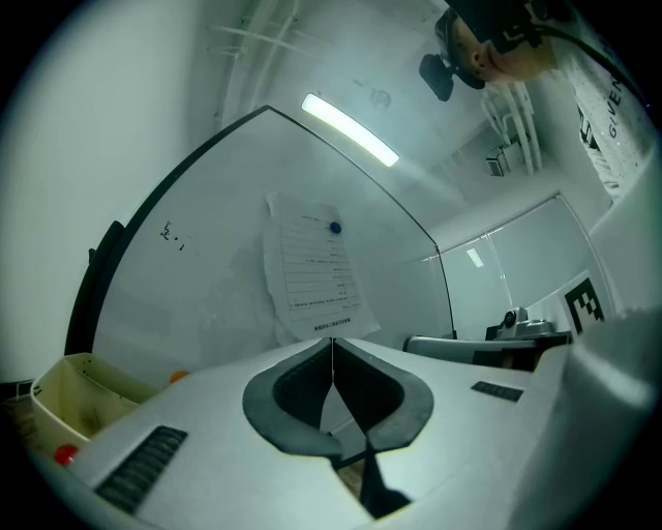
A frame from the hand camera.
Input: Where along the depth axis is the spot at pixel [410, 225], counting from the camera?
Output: 30.4 inches
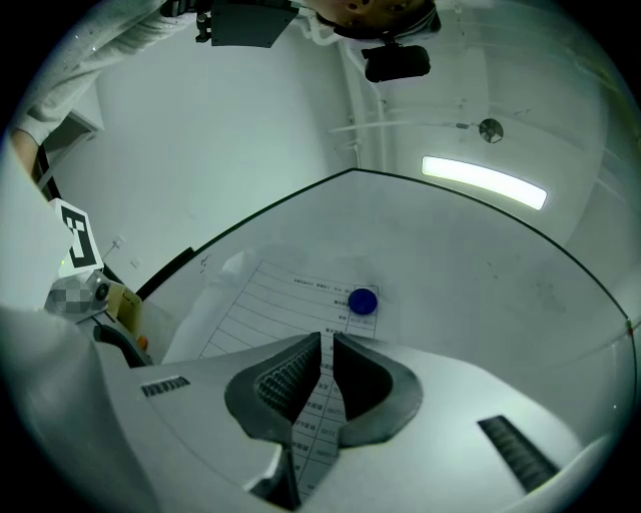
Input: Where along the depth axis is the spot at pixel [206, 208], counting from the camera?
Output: 51.0 inches
